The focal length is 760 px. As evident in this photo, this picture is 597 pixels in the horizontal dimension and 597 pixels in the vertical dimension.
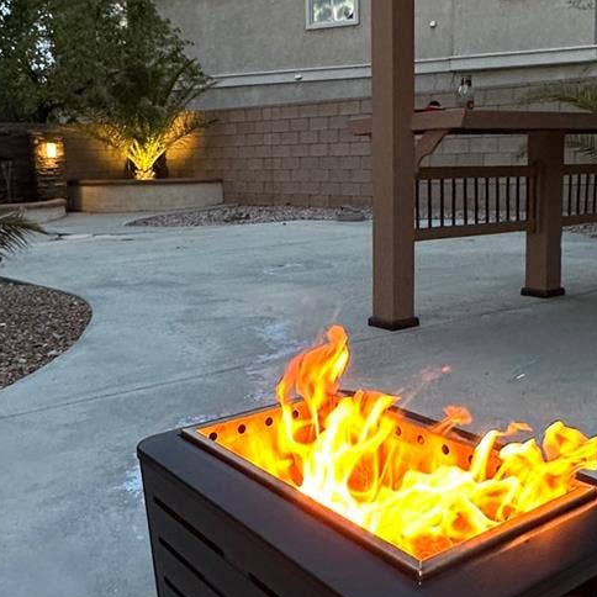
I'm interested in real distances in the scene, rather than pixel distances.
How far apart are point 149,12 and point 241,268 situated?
27.4 ft

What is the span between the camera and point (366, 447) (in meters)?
1.22

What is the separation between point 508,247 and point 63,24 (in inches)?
351

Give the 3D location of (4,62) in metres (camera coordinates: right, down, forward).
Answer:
(-5.60, -4.51, 14.34)

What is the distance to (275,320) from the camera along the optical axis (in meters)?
4.29

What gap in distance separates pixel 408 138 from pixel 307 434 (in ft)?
9.64

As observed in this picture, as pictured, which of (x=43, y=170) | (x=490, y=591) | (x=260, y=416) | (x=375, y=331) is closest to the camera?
(x=490, y=591)

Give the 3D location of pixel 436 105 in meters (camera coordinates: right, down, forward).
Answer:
(0.75, -1.06, 4.12)

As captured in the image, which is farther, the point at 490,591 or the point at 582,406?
the point at 582,406

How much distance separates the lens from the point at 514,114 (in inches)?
154

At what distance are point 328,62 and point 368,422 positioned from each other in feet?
45.4

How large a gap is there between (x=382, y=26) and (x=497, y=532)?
3479mm

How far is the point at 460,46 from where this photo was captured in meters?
13.2

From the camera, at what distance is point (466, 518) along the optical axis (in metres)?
1.01

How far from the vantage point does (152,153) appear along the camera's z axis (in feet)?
41.3

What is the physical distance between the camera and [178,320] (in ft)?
14.3

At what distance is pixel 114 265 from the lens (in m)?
6.56

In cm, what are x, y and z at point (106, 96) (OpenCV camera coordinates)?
(-312, -329, 1225)

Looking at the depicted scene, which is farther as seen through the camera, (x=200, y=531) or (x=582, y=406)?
(x=582, y=406)

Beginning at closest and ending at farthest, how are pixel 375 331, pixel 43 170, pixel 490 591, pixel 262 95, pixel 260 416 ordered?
pixel 490 591, pixel 260 416, pixel 375 331, pixel 43 170, pixel 262 95

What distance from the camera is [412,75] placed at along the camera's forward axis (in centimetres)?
392

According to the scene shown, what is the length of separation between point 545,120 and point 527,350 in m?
1.40

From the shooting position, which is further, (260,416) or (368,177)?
(368,177)
